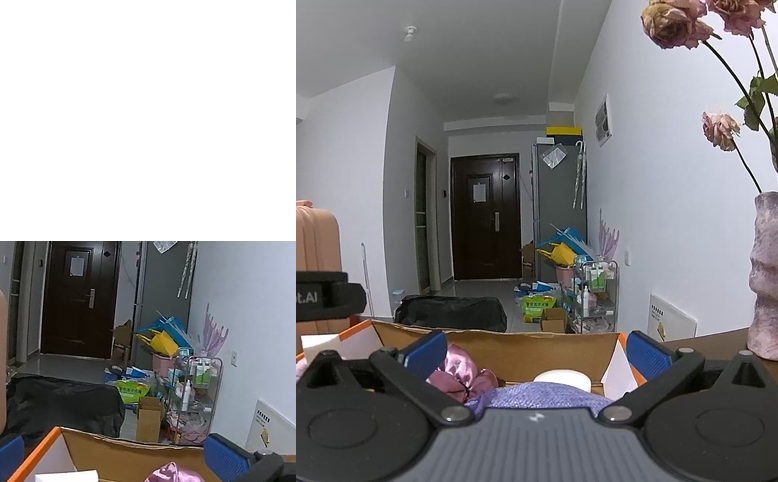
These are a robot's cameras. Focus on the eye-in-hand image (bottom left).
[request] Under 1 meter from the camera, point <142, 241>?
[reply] no
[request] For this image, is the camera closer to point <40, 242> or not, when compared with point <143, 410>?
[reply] no
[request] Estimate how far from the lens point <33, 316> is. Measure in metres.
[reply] 3.75 meters
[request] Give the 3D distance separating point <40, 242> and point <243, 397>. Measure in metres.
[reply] 3.58 meters
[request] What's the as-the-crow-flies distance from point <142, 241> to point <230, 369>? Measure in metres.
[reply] 1.67 meters
